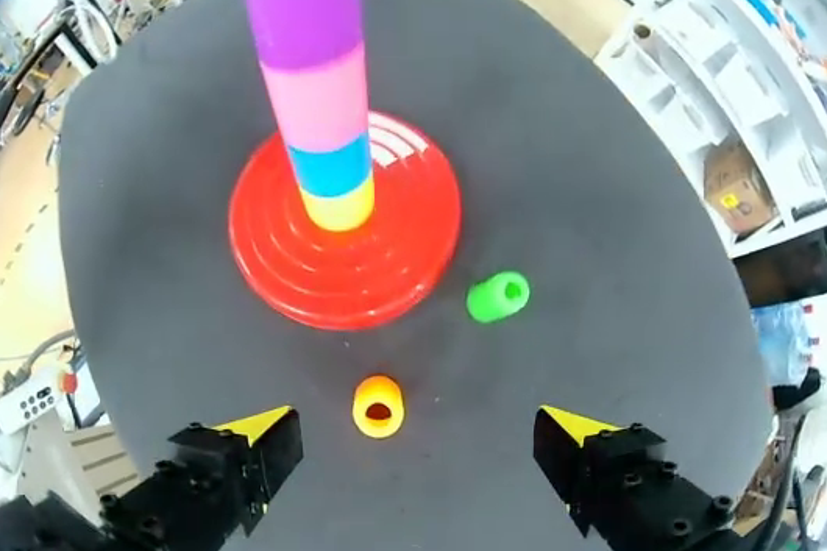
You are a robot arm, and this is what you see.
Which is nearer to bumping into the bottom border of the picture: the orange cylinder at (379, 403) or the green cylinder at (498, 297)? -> the orange cylinder
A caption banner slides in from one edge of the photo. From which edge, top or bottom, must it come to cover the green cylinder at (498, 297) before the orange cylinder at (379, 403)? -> top
